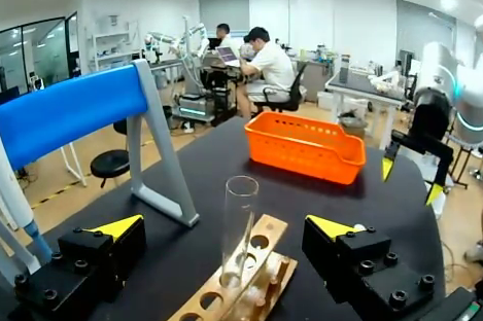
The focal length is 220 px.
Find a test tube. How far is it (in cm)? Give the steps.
Pixel: (243, 187)
Edges: (224, 230), (250, 232)
Size in the image = sqrt((250 - 224)^2 + (232 - 230)^2) = 26 px
Real size ≈ 1.8 cm
Depth = focal length * real size / size in the image = 220 * 1.8 / 26 = 15.2 cm
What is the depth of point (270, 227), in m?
0.25
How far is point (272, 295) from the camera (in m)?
0.20
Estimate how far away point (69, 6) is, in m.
3.56
